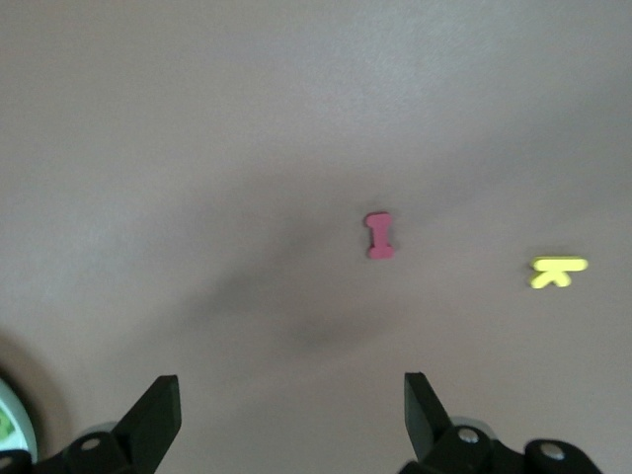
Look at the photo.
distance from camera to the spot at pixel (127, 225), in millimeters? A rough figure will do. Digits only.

291

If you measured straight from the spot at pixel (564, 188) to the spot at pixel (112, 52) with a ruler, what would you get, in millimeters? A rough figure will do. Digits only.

326

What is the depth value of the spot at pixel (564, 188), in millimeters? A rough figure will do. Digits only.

263

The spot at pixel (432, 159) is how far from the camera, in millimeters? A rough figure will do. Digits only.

264

